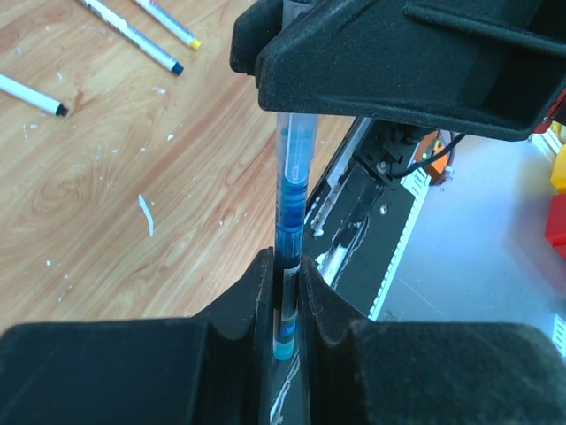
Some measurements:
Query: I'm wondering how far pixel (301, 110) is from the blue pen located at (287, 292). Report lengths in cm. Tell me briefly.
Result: Just about 7.2 cm.
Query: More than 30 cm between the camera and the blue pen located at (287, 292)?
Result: no
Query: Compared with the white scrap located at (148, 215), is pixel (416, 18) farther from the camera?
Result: no
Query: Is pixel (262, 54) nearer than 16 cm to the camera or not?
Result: yes
